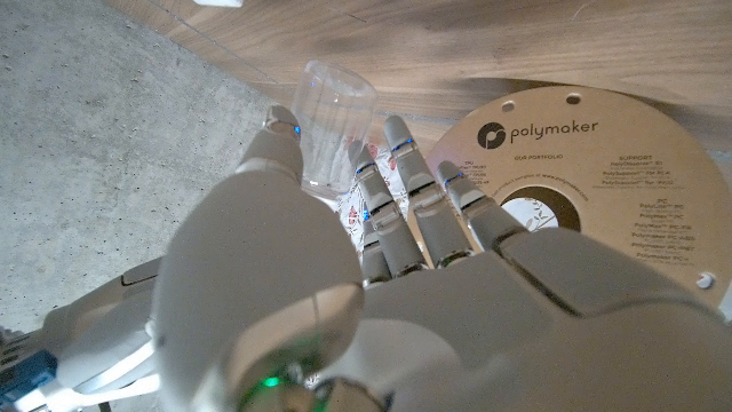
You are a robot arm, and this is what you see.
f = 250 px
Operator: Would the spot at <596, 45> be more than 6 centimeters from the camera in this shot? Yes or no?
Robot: Yes.
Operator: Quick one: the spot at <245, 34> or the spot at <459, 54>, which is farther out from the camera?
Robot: spot at <245, 34>
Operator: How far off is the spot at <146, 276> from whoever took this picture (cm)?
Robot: 19.2
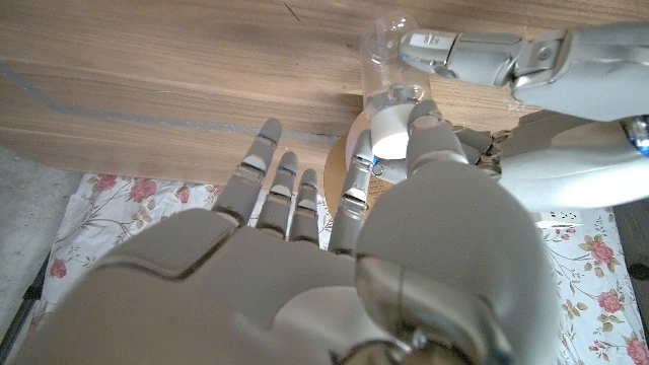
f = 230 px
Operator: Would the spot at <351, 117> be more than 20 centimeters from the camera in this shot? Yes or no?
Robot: Yes.
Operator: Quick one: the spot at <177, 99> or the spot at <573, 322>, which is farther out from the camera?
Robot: spot at <573, 322>
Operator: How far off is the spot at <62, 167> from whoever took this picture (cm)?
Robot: 54.4
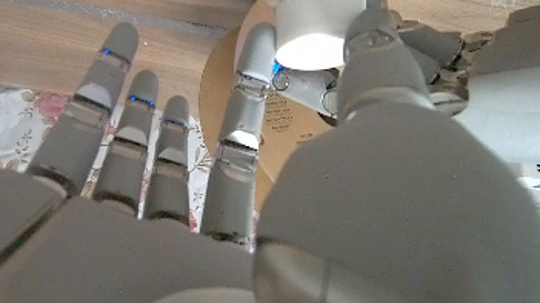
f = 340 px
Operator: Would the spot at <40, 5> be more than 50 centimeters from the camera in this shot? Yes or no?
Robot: No.
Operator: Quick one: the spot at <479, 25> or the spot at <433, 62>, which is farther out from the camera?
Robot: spot at <479, 25>
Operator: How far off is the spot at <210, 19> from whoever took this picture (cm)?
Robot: 37.0
